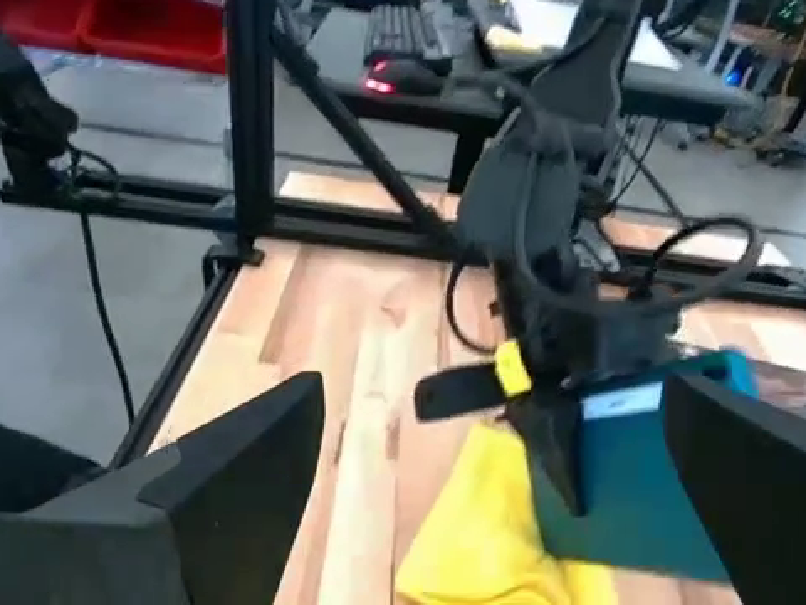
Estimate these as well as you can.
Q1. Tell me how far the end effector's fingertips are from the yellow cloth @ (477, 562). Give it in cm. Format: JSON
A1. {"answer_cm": 31.0}

